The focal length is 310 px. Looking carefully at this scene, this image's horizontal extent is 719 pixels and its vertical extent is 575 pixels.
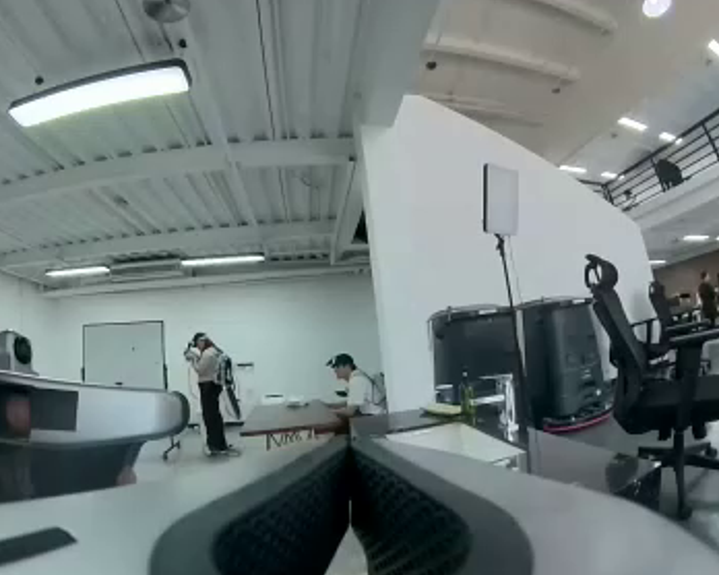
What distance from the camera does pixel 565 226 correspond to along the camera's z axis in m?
3.207

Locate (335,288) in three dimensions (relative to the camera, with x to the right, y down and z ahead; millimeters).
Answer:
(-350, 14, 4587)

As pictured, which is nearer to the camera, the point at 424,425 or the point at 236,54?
the point at 424,425

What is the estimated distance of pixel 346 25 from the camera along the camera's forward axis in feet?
5.145

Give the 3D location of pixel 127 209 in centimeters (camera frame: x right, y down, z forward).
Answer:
(-274.2, -93.0, 312.5)

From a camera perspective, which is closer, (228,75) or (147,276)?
(228,75)

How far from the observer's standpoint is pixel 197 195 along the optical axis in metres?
3.154

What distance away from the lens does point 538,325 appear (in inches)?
91.24

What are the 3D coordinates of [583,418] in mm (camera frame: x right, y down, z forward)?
(1739, 1007, 2016)

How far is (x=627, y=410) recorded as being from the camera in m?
1.058

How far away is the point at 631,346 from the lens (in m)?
1.094

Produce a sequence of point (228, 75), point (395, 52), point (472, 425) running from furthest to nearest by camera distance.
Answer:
1. point (228, 75)
2. point (395, 52)
3. point (472, 425)

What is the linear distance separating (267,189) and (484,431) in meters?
3.126

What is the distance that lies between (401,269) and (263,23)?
5.664 ft

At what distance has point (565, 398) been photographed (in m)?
2.069

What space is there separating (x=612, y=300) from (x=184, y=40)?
2.639 meters

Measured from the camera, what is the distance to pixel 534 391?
2325 millimetres

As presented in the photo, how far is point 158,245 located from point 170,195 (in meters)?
1.093

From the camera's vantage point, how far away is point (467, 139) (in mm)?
3269

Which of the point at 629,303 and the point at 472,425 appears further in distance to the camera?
the point at 629,303

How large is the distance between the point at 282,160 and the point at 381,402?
2.321 meters

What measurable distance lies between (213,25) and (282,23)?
40.0cm

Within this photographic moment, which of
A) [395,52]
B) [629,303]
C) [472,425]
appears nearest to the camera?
[472,425]
